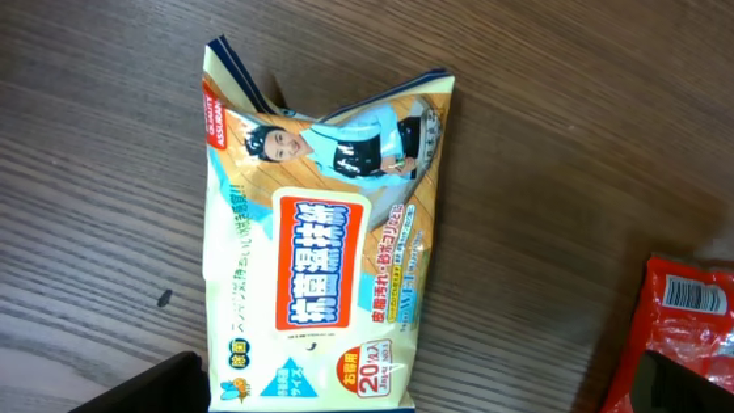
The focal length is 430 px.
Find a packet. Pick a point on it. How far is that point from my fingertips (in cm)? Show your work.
Where the fingertips would meet: at (414, 374), depth: about 9.5 cm
Packet: at (321, 184), depth: about 20.8 cm
Forward = object depth - fingertip depth = 20.8 - 9.5 = 11.3 cm
Right of the fingertips: about -4.7 cm
Down from the fingertips: about -5.3 cm
Straight-line distance = sqrt(forward^2 + right^2 + down^2) = sqrt(11.3^2 + (-4.7)^2 + (-5.3)^2) = 13.3 cm
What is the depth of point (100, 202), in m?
0.239
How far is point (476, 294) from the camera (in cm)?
28.9
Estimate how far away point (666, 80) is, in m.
0.271
